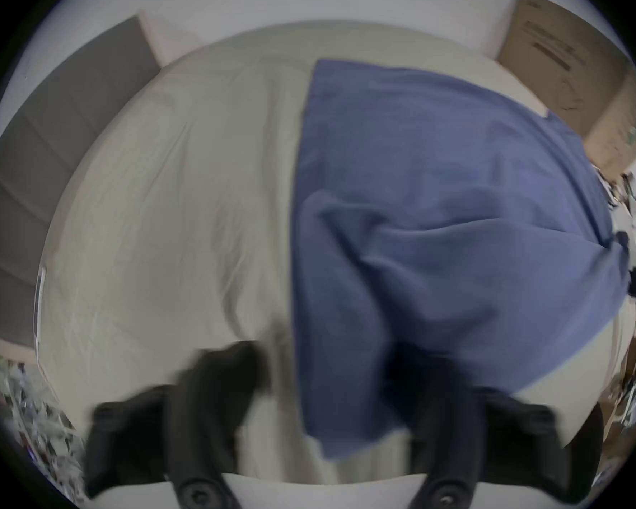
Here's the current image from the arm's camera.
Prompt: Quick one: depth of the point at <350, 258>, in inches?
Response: 4.3 in.

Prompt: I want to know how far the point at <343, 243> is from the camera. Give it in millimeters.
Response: 112 mm.

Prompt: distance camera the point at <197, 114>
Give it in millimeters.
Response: 180 mm.

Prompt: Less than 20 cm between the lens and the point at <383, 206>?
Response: Yes.

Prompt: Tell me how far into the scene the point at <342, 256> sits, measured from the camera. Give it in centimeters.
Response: 10.8 cm.

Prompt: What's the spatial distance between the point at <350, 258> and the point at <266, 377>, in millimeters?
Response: 80 mm.

